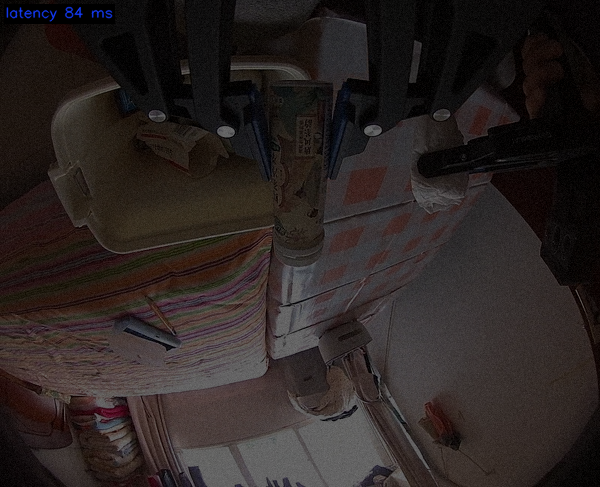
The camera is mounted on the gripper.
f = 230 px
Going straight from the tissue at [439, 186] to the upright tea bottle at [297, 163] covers 11.3 centimeters.
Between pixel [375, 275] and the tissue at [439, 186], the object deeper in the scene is pixel [375, 275].
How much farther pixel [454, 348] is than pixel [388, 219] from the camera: 44.9 centimeters.
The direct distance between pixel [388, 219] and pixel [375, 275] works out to 23.2 centimeters.
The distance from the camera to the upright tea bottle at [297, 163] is 10.0 centimeters.
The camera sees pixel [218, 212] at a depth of 24.0 centimeters.
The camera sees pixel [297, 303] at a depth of 49.1 centimeters.
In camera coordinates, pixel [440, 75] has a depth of 4.7 centimeters.
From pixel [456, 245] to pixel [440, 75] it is 96.9 centimeters.
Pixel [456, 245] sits 79.6 centimeters from the camera.
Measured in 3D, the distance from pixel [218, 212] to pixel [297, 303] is 31.8 centimeters.
